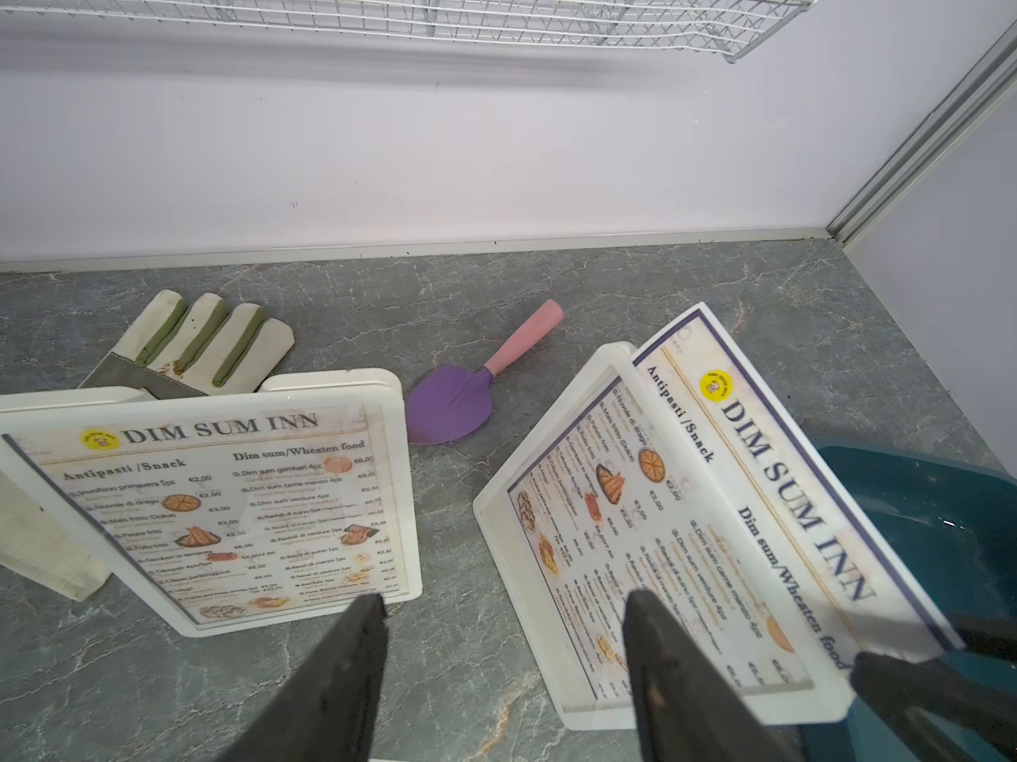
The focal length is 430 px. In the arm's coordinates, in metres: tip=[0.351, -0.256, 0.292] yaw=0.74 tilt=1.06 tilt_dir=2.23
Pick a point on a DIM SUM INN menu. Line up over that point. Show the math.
DIM SUM INN menu: pixel (211, 507)
Going straight down, the gripper lands at: (441, 660)
Error right in the image ~ -0.129 m
Error up in the image ~ 0.059 m
Image right, in the arm's axes = (cos(yaw), sin(yaw)) = (cos(0.74), sin(0.74)) = (0.738, 0.674)
Image up, in the arm's axes = (-sin(yaw), cos(yaw)) = (-0.674, 0.738)
Move = error right * image right + error up * image up = -0.129 * (0.738, 0.674) + 0.059 * (-0.674, 0.738) = (-0.135, -0.043) m
Target = tip + move = (0.351, -0.256) + (-0.135, -0.043) = (0.216, -0.299) m
Length of the move = sqrt((-0.135)**2 + (-0.043)**2) = 0.142 m
Lined up before the move (within 0.02 m)? 0.142 >= 0.02, so no
